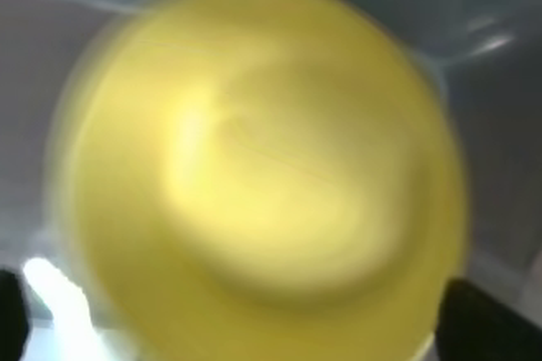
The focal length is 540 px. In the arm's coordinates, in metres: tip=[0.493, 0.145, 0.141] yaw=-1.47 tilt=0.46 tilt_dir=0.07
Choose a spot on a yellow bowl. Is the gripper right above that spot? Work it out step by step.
Yellow bowl: at (259, 196)
Where the gripper would land: (221, 236)
Offset right in the picture ≈ 0.012 m
Offset up in the picture ≈ 0.014 m
Picture right, in the arm's axes = (cos(yaw), sin(yaw)) = (cos(-1.47), sin(-1.47)) = (0.101, -0.995)
Picture up, in the arm's axes = (-sin(yaw), cos(yaw)) = (0.995, 0.101)
Move = offset right × picture right + offset up × picture up = 0.012 × (0.101, -0.995) + 0.014 × (0.995, 0.101) = (0.015, -0.011) m
New position = tip + move = (0.493, 0.145) + (0.015, -0.011) = (0.508, 0.134) m
Length of the move = √(0.015² + (-0.011)²) = 0.019 m
Lined up (within 0.02 m)? 0.019 < 0.02, so yes
